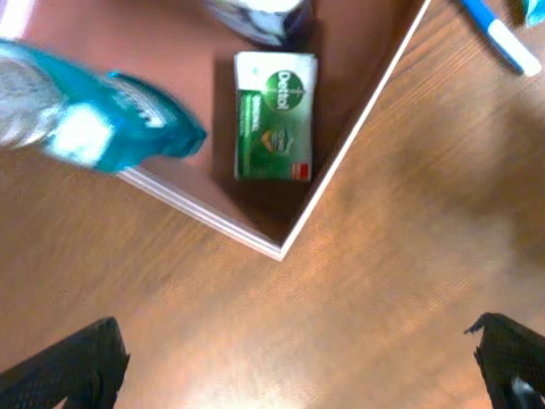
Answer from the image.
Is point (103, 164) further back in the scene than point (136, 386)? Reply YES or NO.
NO
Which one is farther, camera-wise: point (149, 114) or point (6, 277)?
point (6, 277)
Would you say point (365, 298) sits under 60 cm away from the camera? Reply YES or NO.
YES
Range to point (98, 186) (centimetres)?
about 31.7 cm
